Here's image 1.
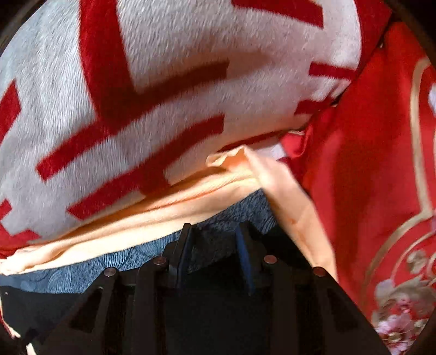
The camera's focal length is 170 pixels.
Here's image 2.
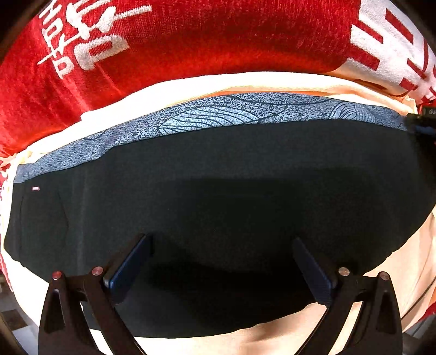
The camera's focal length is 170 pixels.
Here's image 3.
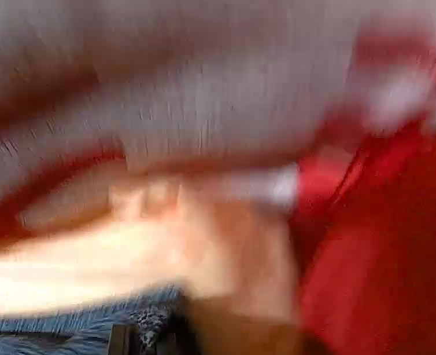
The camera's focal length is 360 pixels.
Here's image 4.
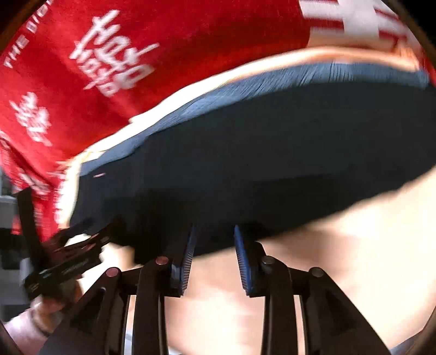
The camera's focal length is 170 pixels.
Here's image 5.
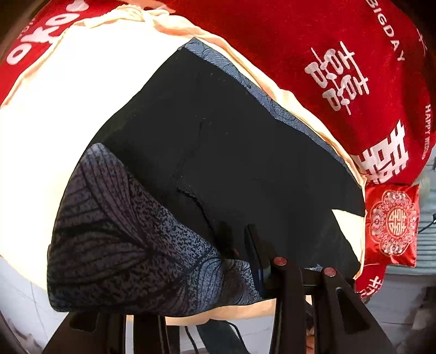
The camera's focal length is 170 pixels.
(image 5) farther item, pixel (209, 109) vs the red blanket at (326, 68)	The red blanket at (326, 68)
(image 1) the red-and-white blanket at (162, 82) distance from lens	2.4 inches
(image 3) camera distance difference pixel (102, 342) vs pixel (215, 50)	1.5 inches
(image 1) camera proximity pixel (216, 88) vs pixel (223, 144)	Pixel (216, 88)
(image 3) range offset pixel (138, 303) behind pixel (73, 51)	2.3 inches
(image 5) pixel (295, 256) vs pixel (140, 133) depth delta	3.3 inches
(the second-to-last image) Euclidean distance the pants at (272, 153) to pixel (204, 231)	4.2 inches
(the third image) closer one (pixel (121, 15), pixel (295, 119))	Pixel (121, 15)
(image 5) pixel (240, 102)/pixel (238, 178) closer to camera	Pixel (238, 178)
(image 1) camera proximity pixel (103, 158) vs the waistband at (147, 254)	Pixel (103, 158)
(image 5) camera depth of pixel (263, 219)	7.3 inches
